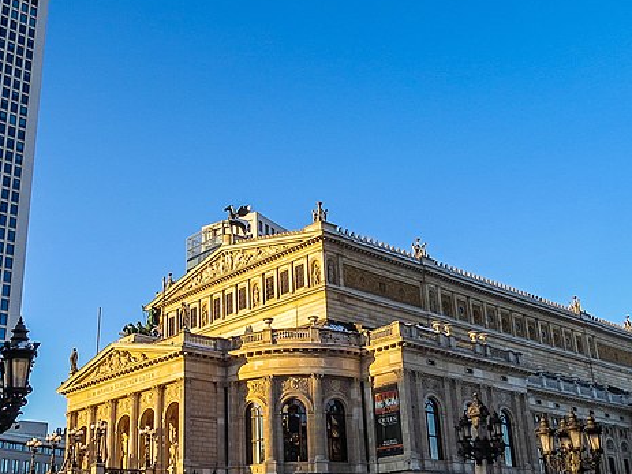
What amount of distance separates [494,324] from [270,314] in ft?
72.6

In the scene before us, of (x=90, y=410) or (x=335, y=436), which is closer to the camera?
(x=335, y=436)

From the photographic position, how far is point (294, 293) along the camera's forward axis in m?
58.3

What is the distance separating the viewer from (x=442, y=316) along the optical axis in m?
65.0

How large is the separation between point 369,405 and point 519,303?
2828cm

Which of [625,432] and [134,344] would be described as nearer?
[134,344]

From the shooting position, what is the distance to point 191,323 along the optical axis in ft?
221

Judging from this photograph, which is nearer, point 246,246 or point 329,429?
point 329,429

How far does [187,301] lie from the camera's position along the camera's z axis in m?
68.4

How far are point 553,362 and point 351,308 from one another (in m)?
27.9

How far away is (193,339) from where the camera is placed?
2053 inches

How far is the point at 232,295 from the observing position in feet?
211

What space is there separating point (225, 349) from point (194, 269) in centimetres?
1736

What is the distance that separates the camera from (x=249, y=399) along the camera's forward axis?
168ft

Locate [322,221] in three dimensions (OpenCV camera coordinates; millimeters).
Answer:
(459, -1047, 58273)

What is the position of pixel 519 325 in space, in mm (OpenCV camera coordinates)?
(18625, 8273, 73799)

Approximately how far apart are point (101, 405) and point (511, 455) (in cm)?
3045

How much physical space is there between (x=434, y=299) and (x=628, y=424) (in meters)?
24.5

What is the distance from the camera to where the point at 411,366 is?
50025mm

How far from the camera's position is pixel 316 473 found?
47.8m

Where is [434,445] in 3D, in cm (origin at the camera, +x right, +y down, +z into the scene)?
(747, 1329, 5008)

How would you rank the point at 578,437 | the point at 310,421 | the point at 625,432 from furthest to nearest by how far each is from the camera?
the point at 625,432 → the point at 310,421 → the point at 578,437

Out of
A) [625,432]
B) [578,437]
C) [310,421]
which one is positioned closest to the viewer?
[578,437]
